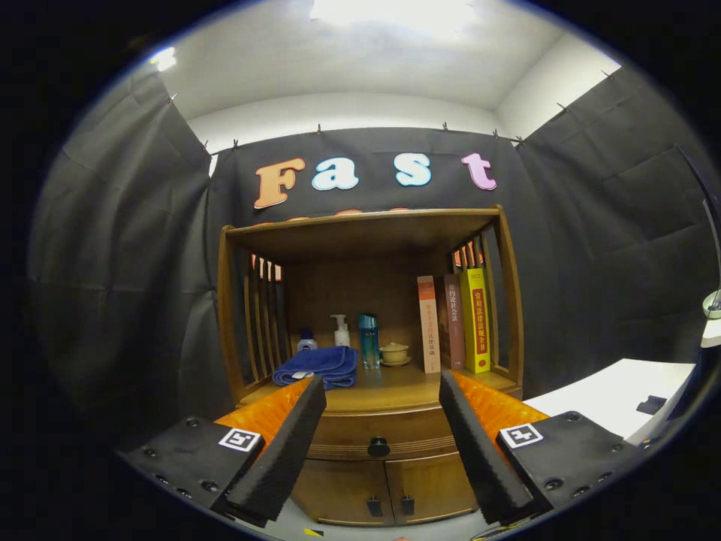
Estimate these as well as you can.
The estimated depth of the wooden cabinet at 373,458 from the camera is 12.6 inches.
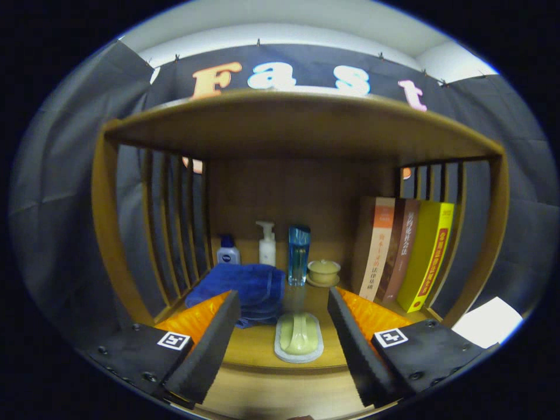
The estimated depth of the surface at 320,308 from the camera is 14.8 inches.
